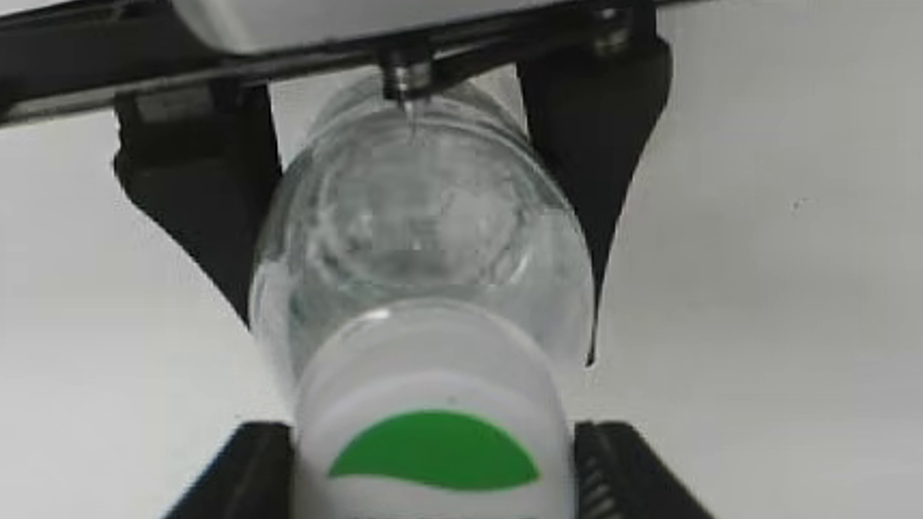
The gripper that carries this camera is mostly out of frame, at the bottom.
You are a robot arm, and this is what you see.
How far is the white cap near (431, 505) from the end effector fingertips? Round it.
1 centimetre
